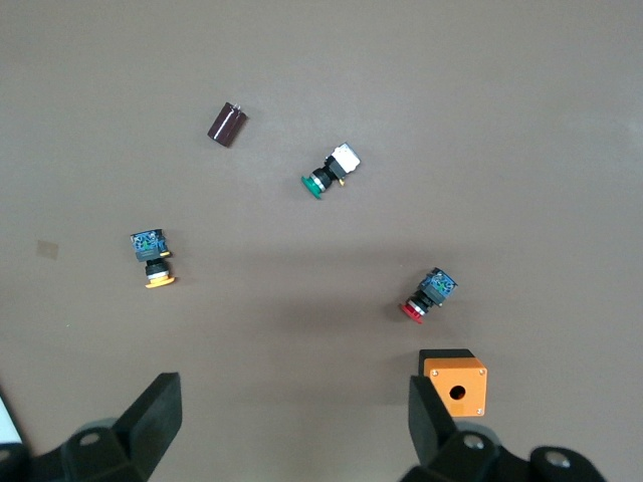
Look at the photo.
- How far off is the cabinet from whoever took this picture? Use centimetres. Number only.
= cabinet not found
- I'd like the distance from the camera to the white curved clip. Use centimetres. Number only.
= white curved clip not found
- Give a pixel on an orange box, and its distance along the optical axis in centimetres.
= x=457, y=380, 51.8 centimetres
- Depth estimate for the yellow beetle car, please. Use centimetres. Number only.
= not found
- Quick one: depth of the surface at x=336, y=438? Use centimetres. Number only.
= 60.2
